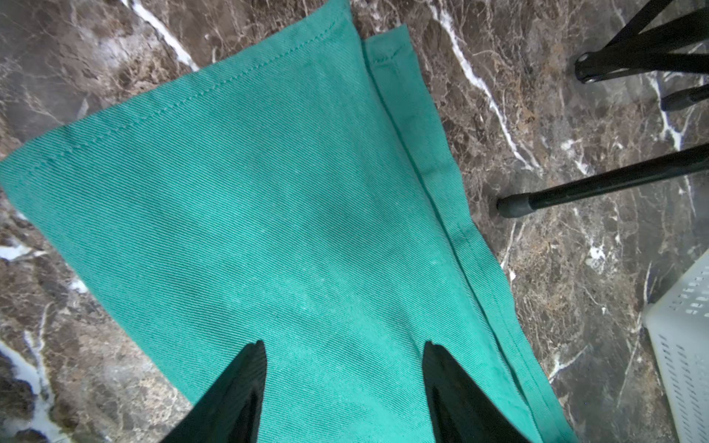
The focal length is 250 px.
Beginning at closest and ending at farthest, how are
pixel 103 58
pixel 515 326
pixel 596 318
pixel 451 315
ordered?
pixel 103 58 → pixel 451 315 → pixel 515 326 → pixel 596 318

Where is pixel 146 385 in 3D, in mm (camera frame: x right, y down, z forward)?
(-131, 102, 159)

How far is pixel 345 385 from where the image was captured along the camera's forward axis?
17.3 centimetres

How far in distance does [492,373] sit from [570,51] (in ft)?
0.927

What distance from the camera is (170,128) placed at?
0.487 ft

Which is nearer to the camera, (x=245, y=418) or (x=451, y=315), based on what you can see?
(x=245, y=418)

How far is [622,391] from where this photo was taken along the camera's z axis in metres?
0.299

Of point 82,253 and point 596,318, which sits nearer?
point 82,253

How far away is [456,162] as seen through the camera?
0.675ft

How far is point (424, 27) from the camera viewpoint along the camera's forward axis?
0.614 feet

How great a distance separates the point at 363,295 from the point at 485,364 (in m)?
0.131

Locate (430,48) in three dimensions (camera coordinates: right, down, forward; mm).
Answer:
(62, -120, 190)

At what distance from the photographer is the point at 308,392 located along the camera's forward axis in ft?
0.558

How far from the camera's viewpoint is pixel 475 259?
210mm

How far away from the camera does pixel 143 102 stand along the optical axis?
0.473ft

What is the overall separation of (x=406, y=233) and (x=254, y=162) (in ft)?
0.380

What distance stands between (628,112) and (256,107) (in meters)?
0.366
